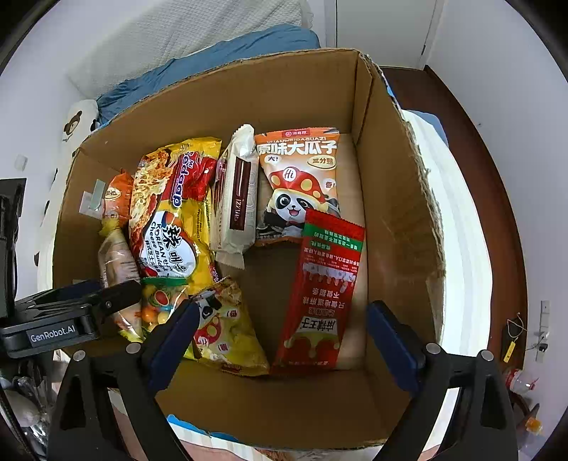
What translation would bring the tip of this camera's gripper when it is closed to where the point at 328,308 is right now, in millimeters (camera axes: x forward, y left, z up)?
(39, -35, -18)

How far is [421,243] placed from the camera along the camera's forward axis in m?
0.098

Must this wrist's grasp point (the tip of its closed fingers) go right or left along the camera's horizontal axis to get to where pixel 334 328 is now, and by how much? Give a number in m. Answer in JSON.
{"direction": "right", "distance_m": 0.042}

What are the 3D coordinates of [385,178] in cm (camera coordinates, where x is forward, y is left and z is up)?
(13.7, -7.1, 4.4)

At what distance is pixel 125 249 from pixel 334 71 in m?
0.265

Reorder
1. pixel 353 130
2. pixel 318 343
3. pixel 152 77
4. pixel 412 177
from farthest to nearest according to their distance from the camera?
pixel 152 77 → pixel 353 130 → pixel 318 343 → pixel 412 177

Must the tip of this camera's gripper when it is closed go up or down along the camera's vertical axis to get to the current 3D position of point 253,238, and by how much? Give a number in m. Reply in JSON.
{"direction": "up", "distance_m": 0.038}

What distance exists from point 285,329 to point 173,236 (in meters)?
0.131

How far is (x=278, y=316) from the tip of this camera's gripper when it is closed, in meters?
0.073

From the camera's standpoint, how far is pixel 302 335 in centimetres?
15.8

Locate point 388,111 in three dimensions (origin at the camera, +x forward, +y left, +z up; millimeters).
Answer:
(108, -65, 81)

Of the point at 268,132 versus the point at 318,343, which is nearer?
the point at 318,343

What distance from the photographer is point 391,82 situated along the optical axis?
116.8cm

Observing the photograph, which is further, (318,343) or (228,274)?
(228,274)

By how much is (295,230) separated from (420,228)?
101 mm

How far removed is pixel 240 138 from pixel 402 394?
217mm

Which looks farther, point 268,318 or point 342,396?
point 268,318

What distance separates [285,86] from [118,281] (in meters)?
0.254

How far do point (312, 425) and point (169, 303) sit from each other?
6.44 inches

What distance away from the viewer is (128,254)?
19.6 cm

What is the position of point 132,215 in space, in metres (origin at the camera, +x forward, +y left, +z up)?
(0.199, 0.167, 0.028)

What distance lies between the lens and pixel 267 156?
0.177m

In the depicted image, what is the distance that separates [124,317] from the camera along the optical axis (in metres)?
0.178

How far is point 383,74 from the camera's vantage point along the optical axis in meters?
0.096

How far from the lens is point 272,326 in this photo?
7.62 inches

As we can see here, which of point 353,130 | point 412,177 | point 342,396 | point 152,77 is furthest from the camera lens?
point 152,77

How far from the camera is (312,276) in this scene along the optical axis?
0.164 metres
